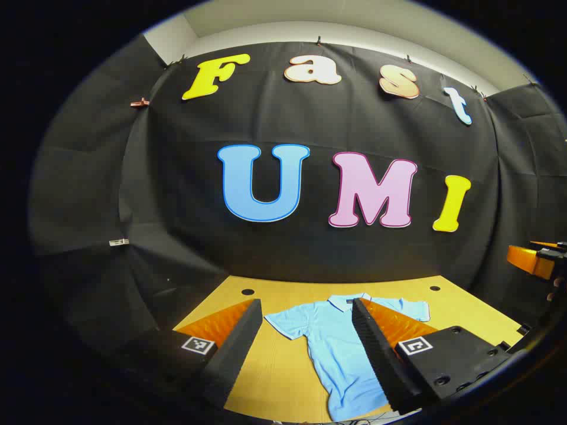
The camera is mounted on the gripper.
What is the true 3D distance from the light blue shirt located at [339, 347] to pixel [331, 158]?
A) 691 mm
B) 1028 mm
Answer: A
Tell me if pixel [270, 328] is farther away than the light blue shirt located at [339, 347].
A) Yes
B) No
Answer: A
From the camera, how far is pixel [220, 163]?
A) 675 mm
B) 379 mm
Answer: A
